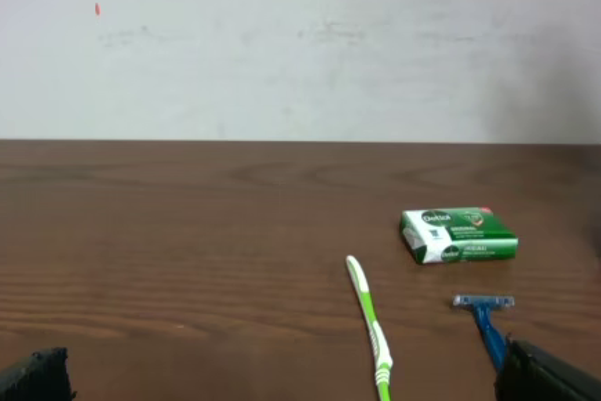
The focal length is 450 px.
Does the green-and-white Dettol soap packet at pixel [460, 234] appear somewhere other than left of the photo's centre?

Yes

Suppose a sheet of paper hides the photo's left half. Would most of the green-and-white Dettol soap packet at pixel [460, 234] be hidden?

No

